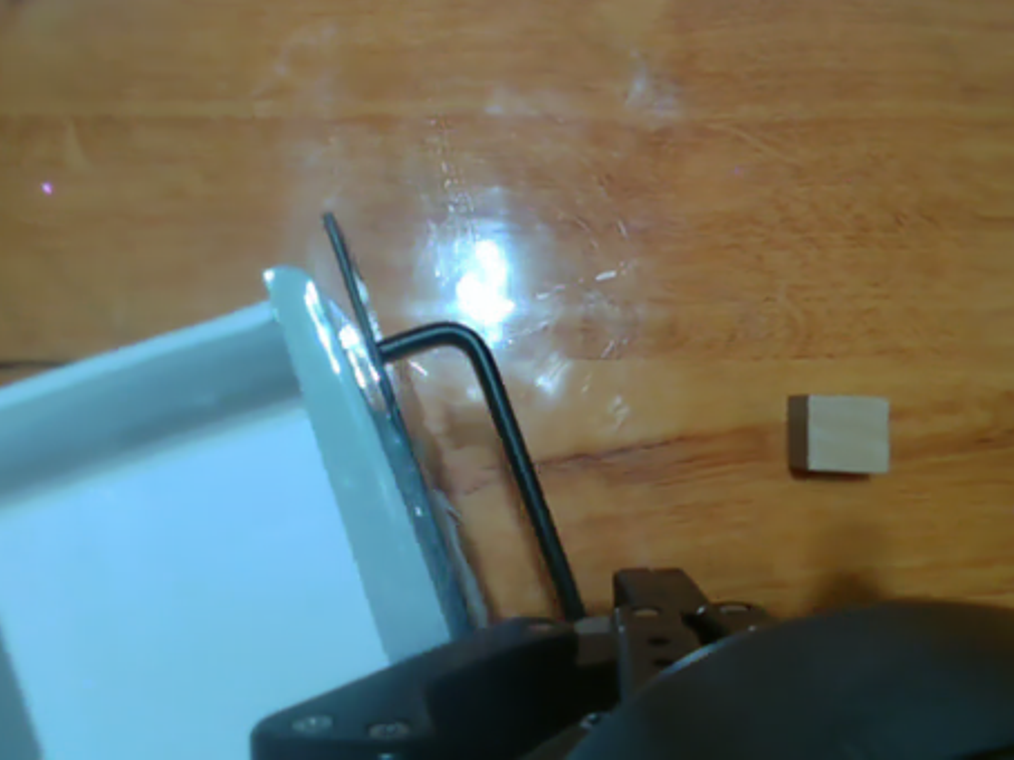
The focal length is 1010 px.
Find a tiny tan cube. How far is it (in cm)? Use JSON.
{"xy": [836, 423], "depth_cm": 38.9}
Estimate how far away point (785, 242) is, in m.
0.422
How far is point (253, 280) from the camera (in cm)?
42.4
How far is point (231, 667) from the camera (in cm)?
31.0
